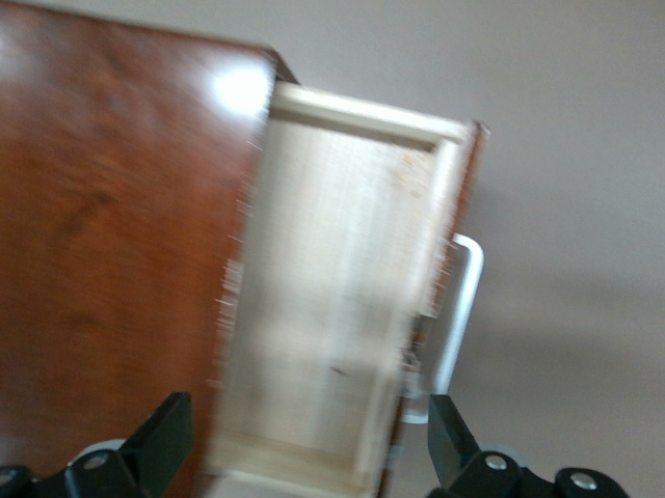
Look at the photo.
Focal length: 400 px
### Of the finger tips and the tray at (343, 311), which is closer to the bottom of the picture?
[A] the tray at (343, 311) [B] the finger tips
[B] the finger tips

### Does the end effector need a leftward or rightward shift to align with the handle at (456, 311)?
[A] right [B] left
[A] right

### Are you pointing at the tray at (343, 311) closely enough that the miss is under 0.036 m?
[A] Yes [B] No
[A] Yes

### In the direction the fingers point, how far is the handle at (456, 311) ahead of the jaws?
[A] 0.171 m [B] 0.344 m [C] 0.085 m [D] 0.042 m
[A] 0.171 m

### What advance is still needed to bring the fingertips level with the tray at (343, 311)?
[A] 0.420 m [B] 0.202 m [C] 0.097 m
[B] 0.202 m

